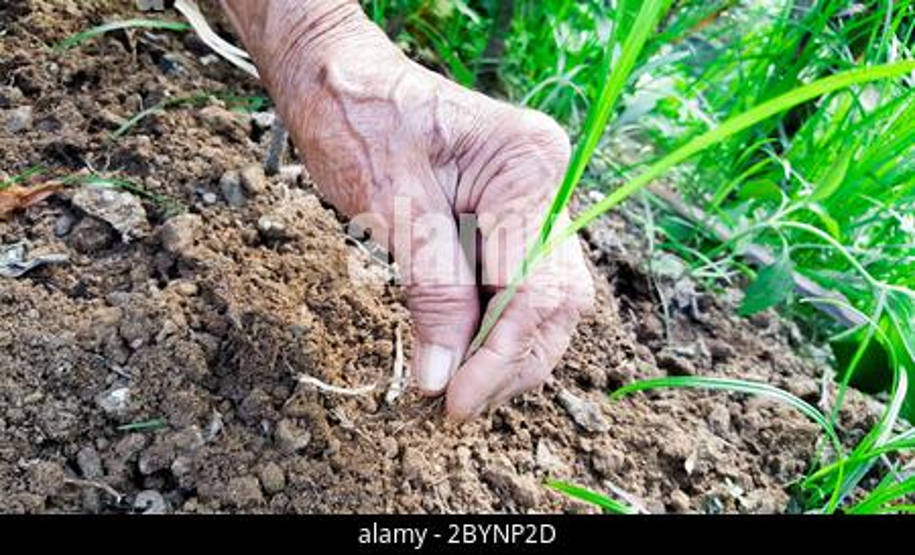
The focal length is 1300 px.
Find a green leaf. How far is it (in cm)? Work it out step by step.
Position in the image: (592, 497)
Edges: (547, 482), (633, 513)
Size in the image = sqrt((633 - 547)^2 + (513 - 482)^2) = 91 px
Actual size: about 3.1 cm
Distance from the camera = focal length * actual size / size in the image = 1300 * 3.1 / 91 = 44.3 cm
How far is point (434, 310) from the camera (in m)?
0.450
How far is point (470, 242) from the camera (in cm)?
46.8
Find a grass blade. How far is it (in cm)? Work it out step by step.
Position in the image: (759, 393)
Edges: (623, 387), (842, 448)
Size in the image = sqrt((842 - 623)^2 + (448 - 387)^2) = 227 px
Actual size: about 8.4 cm
Distance from the camera = focal length * actual size / size in the image = 1300 * 8.4 / 227 = 48.1 cm
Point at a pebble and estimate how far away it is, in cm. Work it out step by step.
Position in the image: (114, 210)
Edges: (78, 190), (147, 228)
Size in the image = sqrt((147 - 78)^2 + (228 - 190)^2) = 79 px
Actual size: about 3.1 cm
Distance from the camera = focal length * actual size / size in the image = 1300 * 3.1 / 79 = 51.0 cm
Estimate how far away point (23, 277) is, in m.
0.484
